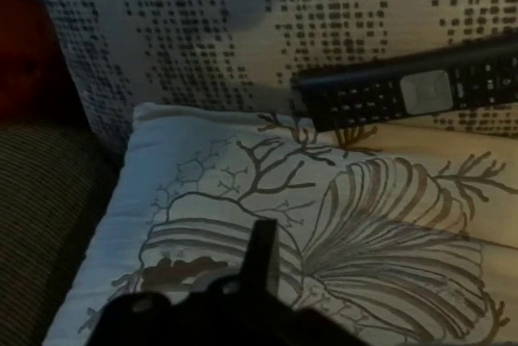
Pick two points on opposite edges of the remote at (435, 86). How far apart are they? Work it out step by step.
Actual size ≈ 4.5 cm
Edges: (430, 51), (439, 112)
Apparent size = √((439 − 430)² + (112 − 51)²) = 62 px
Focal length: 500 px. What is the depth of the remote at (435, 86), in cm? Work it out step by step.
Distance = focal length × actual size ÷ apparent size = 500 × 4.5 ÷ 62 = 36.3 cm
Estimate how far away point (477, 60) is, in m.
0.333
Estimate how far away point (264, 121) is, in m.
0.428
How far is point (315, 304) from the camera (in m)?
0.329
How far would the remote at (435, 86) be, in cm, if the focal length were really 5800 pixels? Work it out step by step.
Distance = focal length × actual size ÷ apparent size = 5800 × 4.5 ÷ 62 = 421.0 cm
